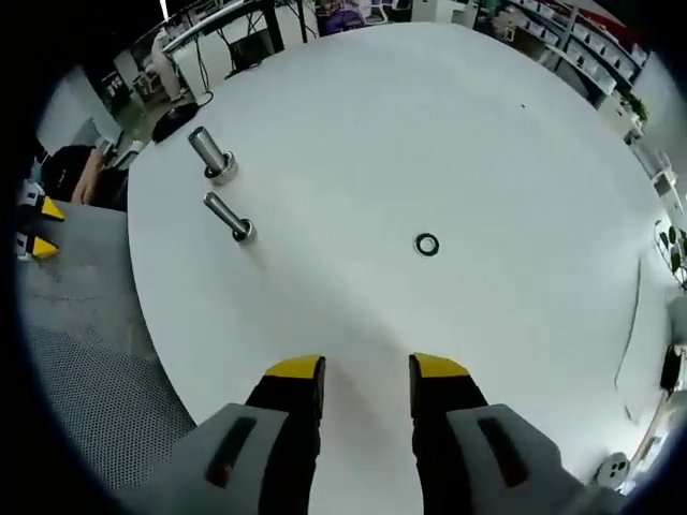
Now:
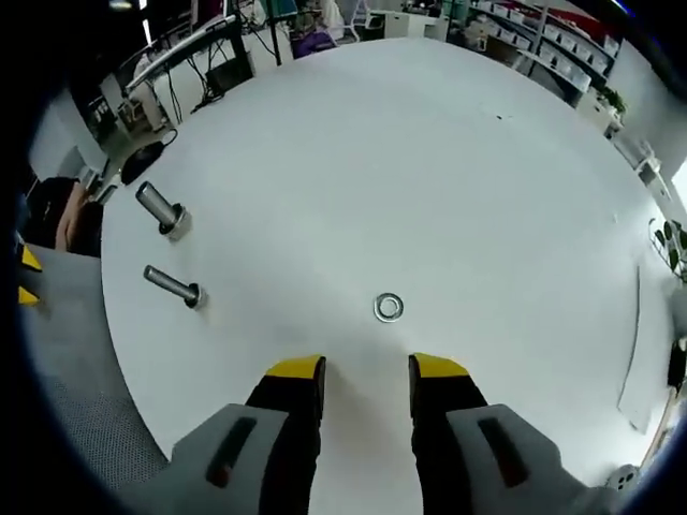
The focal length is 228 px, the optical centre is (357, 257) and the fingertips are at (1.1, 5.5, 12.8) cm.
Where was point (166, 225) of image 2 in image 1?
[214, 170]
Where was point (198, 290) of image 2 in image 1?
[249, 225]
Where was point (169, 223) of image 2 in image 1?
[216, 168]
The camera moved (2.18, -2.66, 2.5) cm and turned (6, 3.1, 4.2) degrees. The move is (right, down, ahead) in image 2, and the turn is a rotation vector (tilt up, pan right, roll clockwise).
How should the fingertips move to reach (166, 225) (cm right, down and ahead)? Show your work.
Match in image 1: (214, 170)
Lens distortion: too large to triangulate
Depth by eye ~ 15.7 cm
Right of the camera ~ -18.1 cm
Down from the camera ~ -3.0 cm
From the fingertips = (right, down, depth) - fingertips = (-18.1, -3.0, 15.7) - (1.1, 5.5, 12.8) = (-19.2, -8.5, 2.9) cm
If I closed now, would that point be between the fingertips? no
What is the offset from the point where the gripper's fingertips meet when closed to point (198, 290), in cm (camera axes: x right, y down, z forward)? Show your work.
Match in image 1: (249, 225)
Lens distortion: too large to triangulate
Depth by eye ~ 13.9 cm
Right of the camera ~ -12.0 cm
Down from the camera ~ 2.4 cm
From the fingertips = (right, down, depth) - fingertips = (-12.0, 2.4, 13.9) - (1.1, 5.5, 12.8) = (-13.1, -3.1, 1.1) cm
If I closed now, would that point be between the fingertips? no
